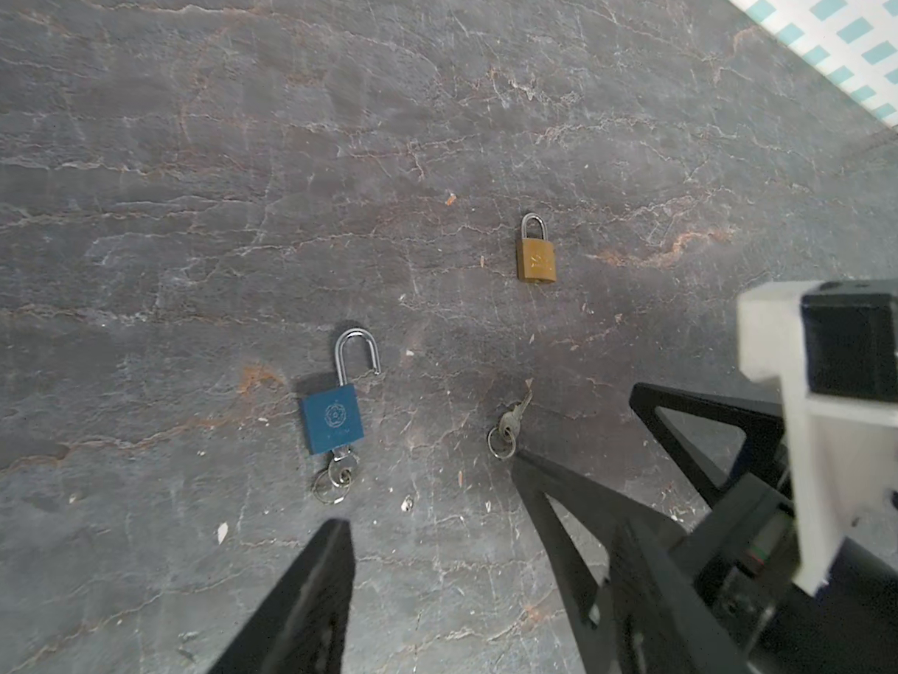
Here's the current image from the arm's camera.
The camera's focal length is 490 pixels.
[request] Starting at the brass padlock located at column 535, row 249 in the picture, which direction, right or left, leads horizontally to the blue padlock located at column 329, row 408?
A) left
B) right
[reply] A
[request] From the camera's view, does putting your hand on the right side of the brass padlock located at column 535, row 249 and pushing move the brass padlock located at column 535, row 249 toward the blue padlock located at column 329, row 408?
A) no
B) yes
[reply] B
[request] Suppose you tipped the photo onto its side so its top edge faced right. Which of the brass padlock located at column 535, row 249 or the blue padlock located at column 329, row 408 would sit nearer the right edge?
A) the blue padlock
B) the brass padlock
[reply] B
